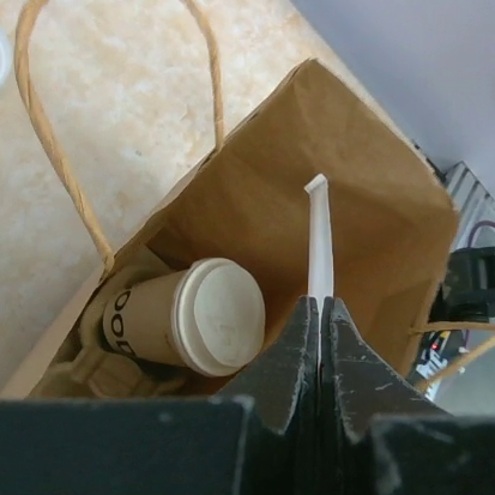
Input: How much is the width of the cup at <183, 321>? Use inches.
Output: About 3.1in
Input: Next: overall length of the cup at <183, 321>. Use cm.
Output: About 12.3cm
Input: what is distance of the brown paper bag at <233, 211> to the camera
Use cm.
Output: About 39.9cm
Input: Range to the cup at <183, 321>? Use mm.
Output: About 359mm
